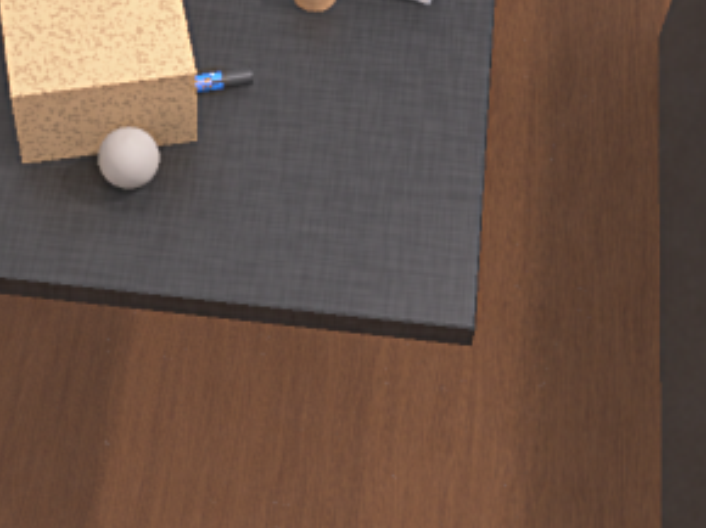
**please estimate depth for the spot at (79, 54)**
1.33 metres

**please estimate depth for the ball at pixel (127, 156)**
1.33 metres

**please estimate depth for the spot at (480, 139)**
1.42 metres

**please estimate depth for the spot at (651, 249)**
2.39 metres

**please estimate depth for the spot at (142, 183)**
1.35 metres

**please estimate depth for the spot at (59, 317)**
2.27 metres

